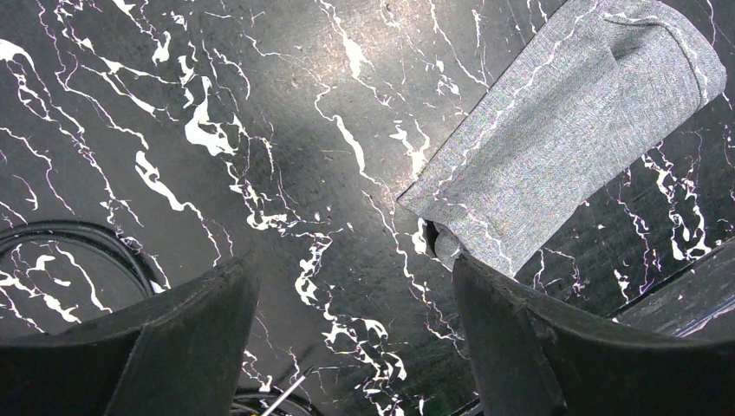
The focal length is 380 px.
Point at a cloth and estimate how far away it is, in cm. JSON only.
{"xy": [616, 73], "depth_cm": 28.1}
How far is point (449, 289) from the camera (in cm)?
34.6
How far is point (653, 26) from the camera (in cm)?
28.8
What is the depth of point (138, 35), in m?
0.257
